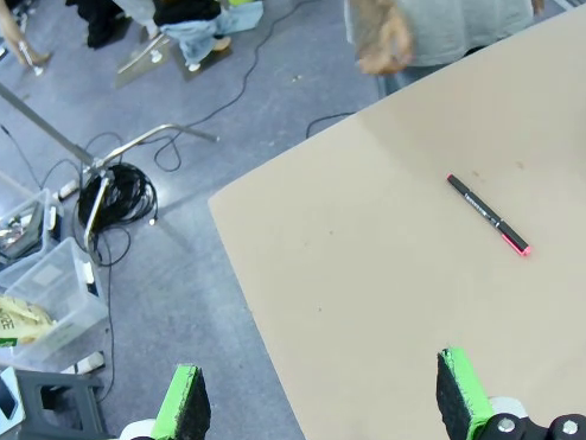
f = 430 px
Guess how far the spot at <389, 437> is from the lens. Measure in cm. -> ~39.6 centimeters
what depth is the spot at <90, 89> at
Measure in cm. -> ~238.5 centimeters
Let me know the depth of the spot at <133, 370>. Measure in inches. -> ~60.3 inches
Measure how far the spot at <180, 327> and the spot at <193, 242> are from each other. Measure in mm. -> ~345 millimeters
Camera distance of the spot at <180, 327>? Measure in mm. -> ~1544 millimeters
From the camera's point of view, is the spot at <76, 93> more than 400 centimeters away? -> No
